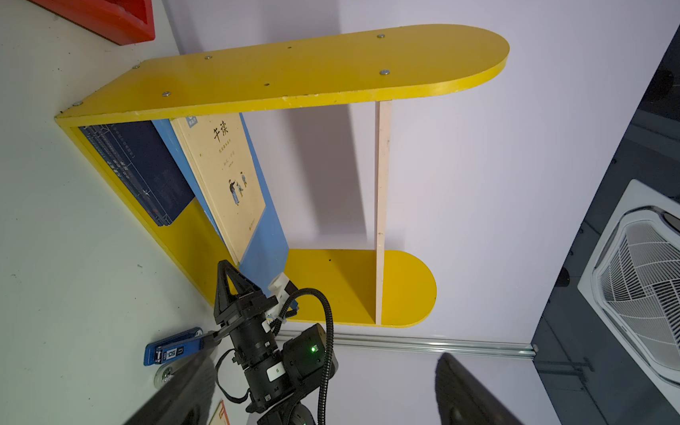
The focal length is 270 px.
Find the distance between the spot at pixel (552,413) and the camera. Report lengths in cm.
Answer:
The depth is 82.1 cm.
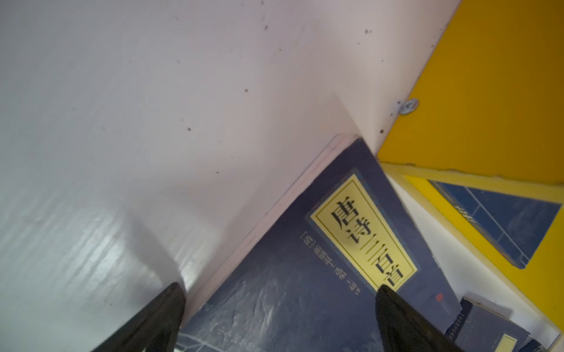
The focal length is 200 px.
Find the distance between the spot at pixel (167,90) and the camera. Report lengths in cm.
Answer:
The depth is 7.6 cm.
